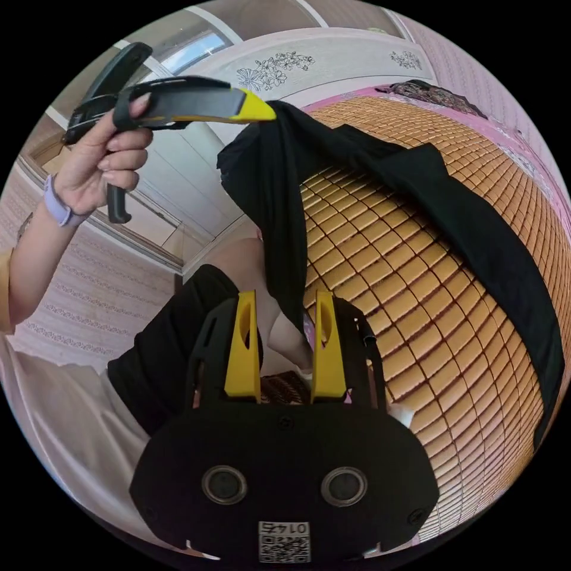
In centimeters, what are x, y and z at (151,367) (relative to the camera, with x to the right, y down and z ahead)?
(-15.7, 8.9, 14.4)

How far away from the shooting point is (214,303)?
0.760 ft

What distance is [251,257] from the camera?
294 millimetres

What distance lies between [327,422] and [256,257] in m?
0.285

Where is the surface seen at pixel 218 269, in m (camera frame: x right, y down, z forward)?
(-0.110, -0.036, 0.257)

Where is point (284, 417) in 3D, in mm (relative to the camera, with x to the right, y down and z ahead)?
(-1, 41, 45)

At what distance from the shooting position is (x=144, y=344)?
0.159 meters

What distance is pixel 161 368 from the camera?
15.1cm

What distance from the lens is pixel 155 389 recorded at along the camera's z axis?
132 millimetres

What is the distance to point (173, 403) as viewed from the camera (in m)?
0.137

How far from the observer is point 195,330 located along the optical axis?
0.659ft

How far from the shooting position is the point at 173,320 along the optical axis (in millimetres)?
194

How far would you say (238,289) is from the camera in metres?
0.265
